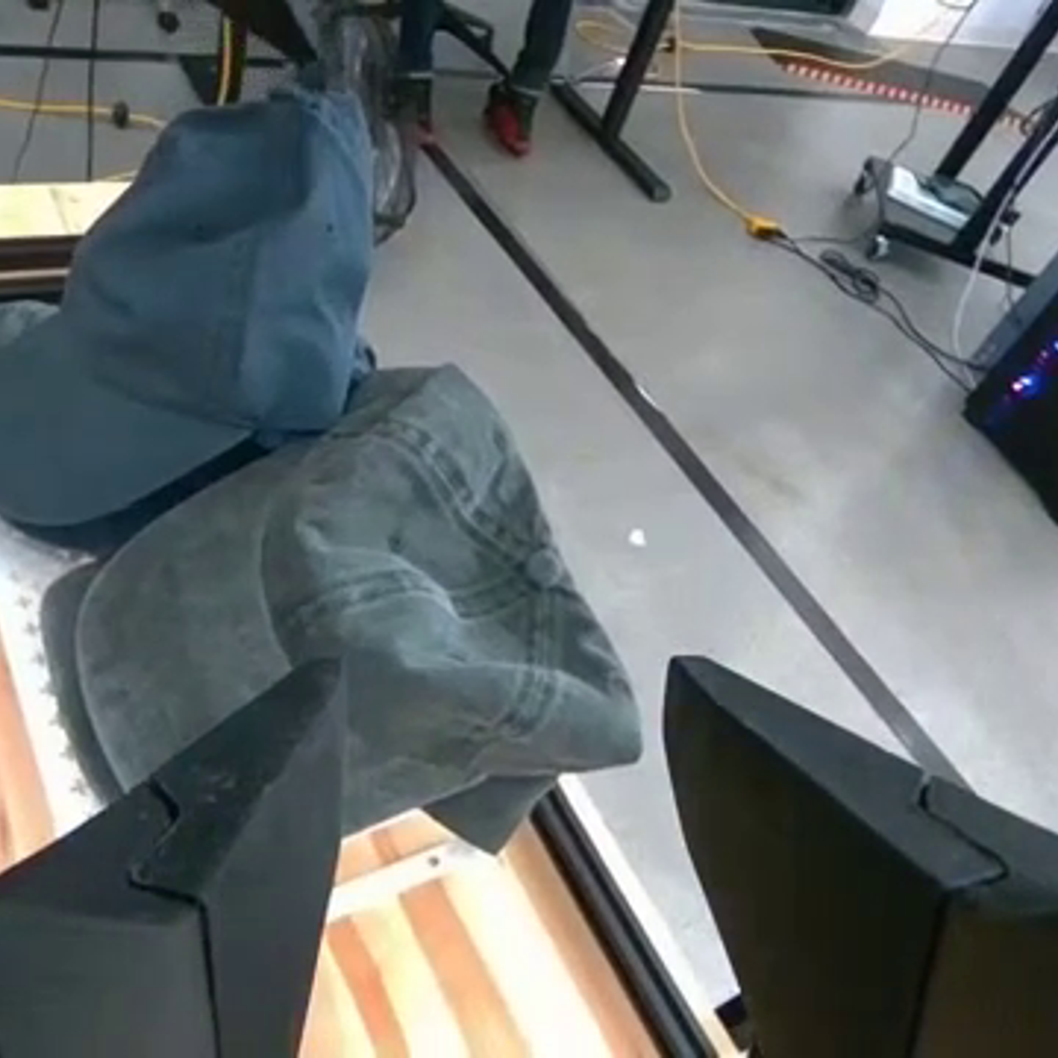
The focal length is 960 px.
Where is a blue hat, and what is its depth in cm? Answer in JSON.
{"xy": [192, 357], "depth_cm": 40.6}
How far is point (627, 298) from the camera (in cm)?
272.0
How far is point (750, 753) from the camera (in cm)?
8.4
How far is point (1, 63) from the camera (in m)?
2.743
